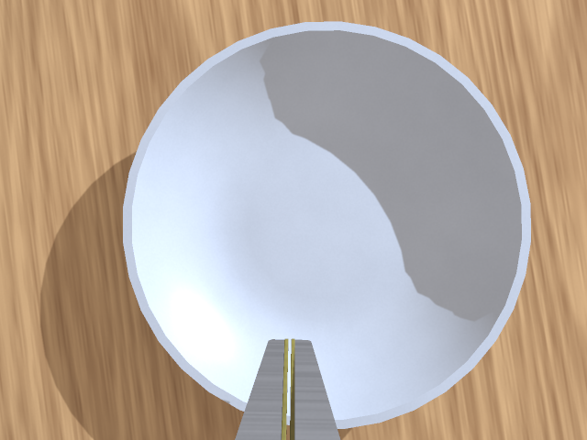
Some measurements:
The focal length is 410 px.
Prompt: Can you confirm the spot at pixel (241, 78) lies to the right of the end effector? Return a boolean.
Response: False

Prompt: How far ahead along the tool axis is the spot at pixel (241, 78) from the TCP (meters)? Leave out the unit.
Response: 0.060

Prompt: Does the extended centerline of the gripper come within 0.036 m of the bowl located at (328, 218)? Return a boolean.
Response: True

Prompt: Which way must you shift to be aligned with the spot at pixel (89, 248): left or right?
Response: left

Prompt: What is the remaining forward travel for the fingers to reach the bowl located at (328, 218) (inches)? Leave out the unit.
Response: 1.9

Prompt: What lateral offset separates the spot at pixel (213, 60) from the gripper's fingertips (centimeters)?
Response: left: 2.6

